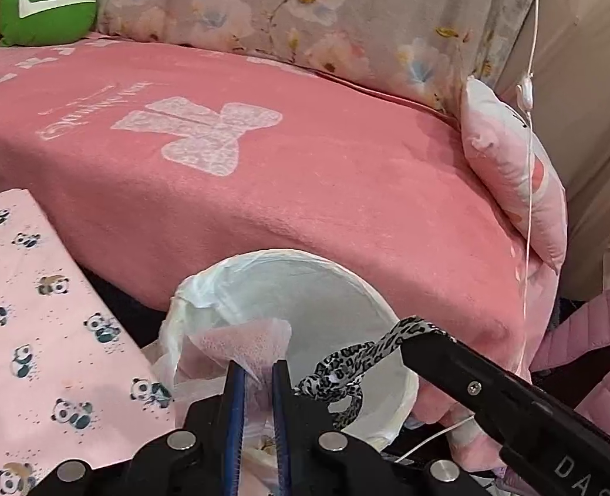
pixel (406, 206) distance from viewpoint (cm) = 52
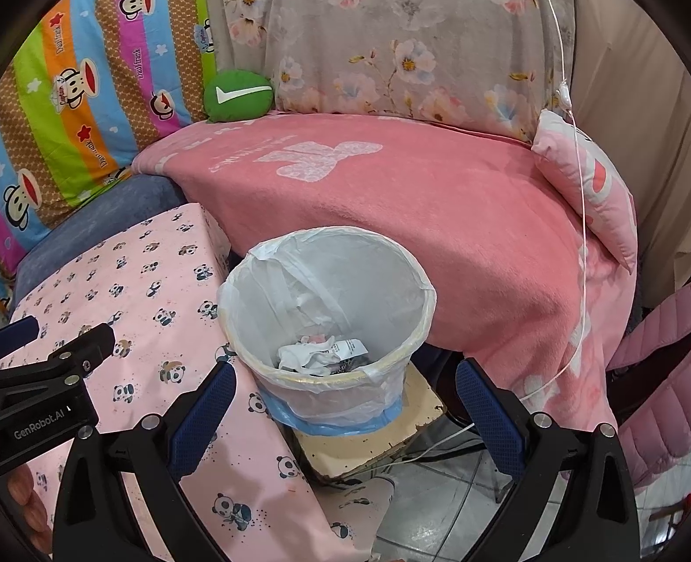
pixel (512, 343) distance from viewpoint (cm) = 33
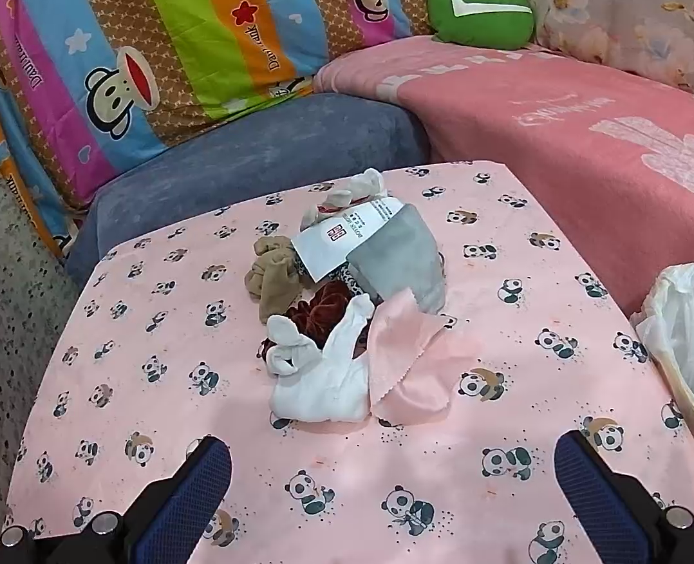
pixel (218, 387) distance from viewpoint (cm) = 33
